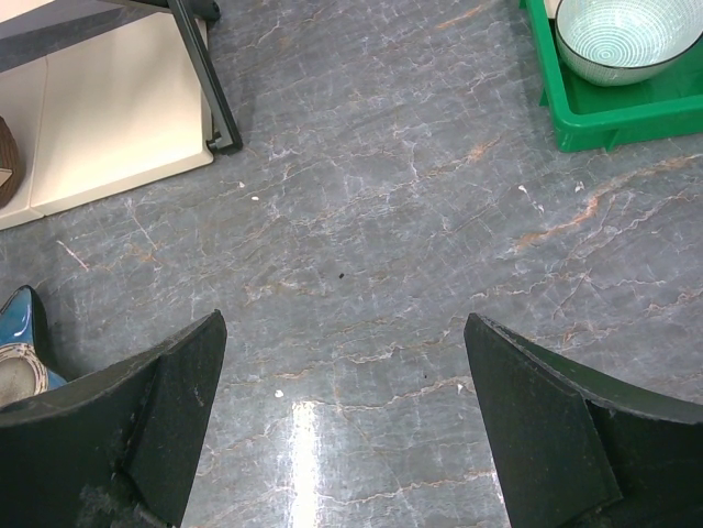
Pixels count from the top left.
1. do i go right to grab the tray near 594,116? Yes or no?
yes
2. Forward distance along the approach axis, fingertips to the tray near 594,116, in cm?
22.1 cm
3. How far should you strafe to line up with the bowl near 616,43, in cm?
25.0 cm right
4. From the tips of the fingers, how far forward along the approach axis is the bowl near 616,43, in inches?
12.8 in
